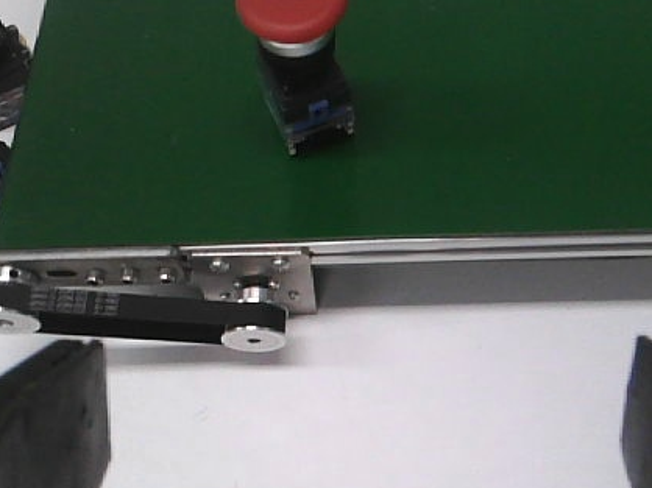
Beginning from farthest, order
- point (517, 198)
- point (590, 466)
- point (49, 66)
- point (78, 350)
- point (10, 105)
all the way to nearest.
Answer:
point (10, 105) > point (49, 66) > point (590, 466) > point (517, 198) > point (78, 350)

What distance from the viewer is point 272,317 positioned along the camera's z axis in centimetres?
32.3

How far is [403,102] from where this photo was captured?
333 mm

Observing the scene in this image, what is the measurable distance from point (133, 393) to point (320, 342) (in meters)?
0.088

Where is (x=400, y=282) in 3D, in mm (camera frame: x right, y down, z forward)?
(36, 19, 374)

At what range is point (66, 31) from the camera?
363 millimetres

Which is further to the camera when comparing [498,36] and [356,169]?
[498,36]

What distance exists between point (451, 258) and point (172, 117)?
0.136 m

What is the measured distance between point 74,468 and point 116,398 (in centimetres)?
27.4

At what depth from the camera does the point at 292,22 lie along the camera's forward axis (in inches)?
10.16

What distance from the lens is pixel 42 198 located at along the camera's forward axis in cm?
32.3

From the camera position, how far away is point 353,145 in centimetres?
32.5

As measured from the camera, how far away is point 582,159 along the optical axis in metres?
0.314

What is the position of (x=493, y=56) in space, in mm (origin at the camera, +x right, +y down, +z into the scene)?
(76, -85, 341)

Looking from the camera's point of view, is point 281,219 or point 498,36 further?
point 498,36

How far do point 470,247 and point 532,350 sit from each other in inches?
3.04

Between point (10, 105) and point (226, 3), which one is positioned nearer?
point (226, 3)

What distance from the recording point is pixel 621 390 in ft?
1.125

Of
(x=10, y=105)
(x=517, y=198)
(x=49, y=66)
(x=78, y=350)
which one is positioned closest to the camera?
(x=78, y=350)

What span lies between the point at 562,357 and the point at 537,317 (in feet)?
0.072

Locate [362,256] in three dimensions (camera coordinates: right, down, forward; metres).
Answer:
(0.015, 0.005, 0.317)

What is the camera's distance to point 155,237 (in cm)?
31.2

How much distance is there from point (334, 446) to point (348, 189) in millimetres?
115
